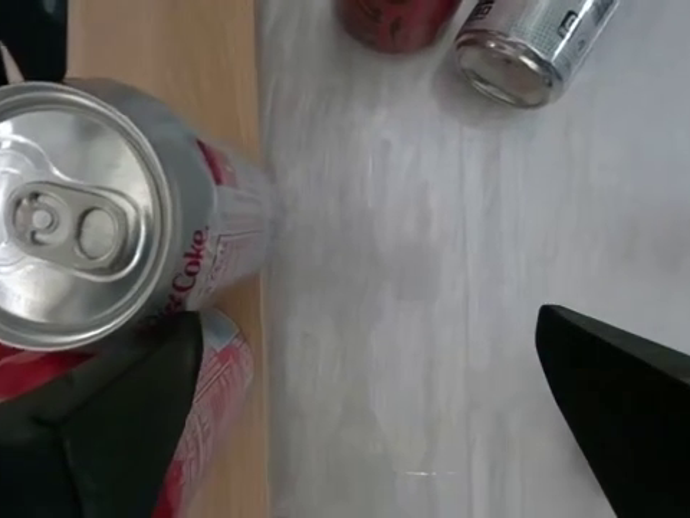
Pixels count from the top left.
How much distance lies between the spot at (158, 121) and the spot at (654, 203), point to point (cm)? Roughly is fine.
about 26 centimeters

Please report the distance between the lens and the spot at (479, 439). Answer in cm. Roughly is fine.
about 27 centimeters

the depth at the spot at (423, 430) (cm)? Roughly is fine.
about 27 centimeters

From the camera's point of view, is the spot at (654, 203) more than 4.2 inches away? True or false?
true

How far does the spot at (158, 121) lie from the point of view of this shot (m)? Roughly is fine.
about 0.09 meters

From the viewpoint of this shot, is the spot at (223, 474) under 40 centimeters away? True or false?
true

